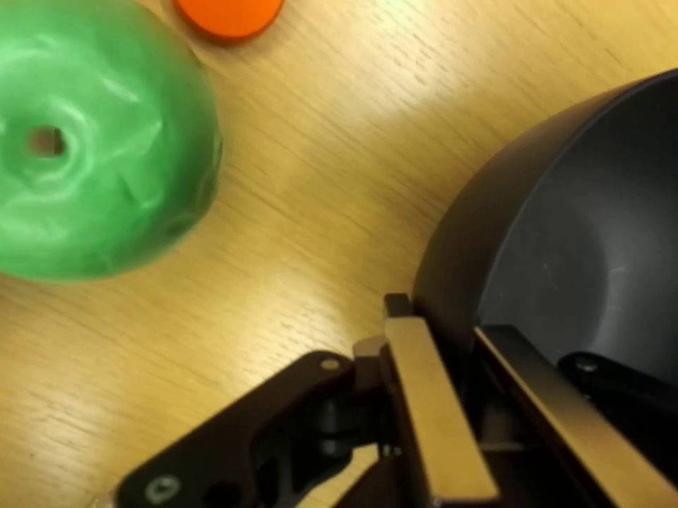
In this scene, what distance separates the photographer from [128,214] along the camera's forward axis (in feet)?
0.387

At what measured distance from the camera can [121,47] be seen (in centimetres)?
11.1

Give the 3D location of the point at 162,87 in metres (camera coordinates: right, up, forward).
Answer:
(-0.040, 0.037, 0.115)

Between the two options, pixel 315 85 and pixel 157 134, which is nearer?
pixel 157 134

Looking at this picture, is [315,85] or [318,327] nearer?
[315,85]

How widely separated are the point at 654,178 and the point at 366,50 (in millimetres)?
114

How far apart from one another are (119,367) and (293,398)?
0.120 m

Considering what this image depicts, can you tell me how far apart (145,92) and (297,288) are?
4.24 inches

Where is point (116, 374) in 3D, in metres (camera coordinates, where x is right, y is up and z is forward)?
(-0.085, -0.046, 0.195)

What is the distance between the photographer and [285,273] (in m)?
0.202

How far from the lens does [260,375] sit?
210mm

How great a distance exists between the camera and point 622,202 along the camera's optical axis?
19.8 cm

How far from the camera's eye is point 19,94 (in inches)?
4.16

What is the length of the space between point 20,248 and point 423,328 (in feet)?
0.312

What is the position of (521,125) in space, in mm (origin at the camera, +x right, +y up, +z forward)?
(74, 52, 212)

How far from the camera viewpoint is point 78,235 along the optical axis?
0.382ft

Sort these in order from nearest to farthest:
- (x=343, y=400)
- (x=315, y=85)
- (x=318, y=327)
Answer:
1. (x=343, y=400)
2. (x=315, y=85)
3. (x=318, y=327)

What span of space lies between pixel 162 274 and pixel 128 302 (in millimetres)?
16

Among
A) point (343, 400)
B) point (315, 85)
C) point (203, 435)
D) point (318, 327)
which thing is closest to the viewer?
point (203, 435)

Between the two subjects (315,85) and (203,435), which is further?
(315,85)

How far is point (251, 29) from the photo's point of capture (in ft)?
0.554

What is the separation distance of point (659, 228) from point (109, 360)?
214 millimetres

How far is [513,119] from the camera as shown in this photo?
0.210m
